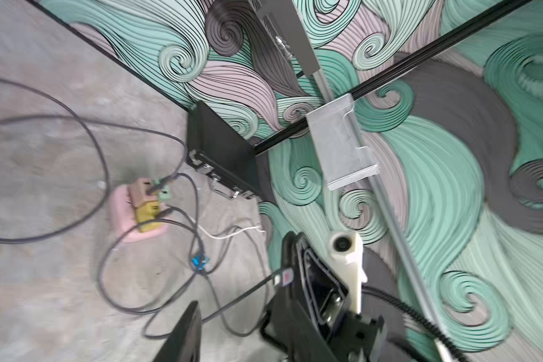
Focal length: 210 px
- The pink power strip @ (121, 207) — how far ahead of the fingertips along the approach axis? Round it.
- 10 in or so.
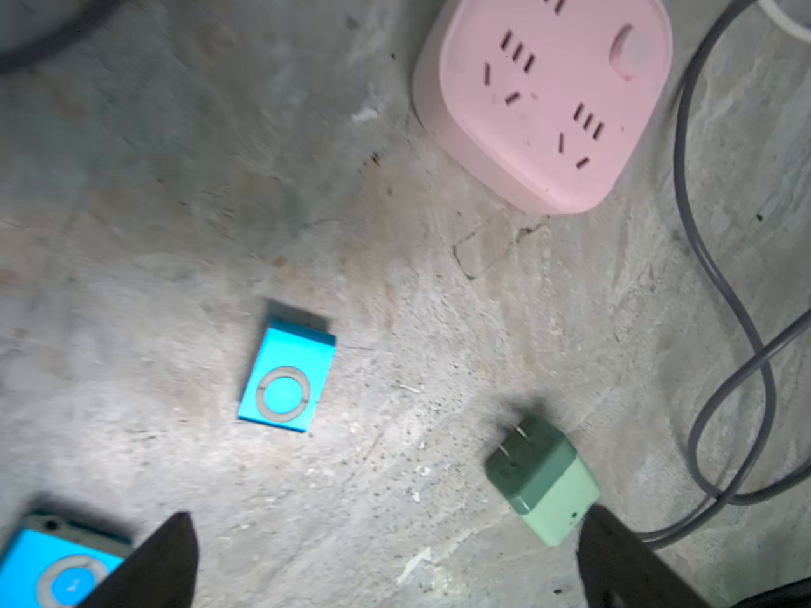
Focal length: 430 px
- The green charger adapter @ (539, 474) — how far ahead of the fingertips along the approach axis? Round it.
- 3 in or so.
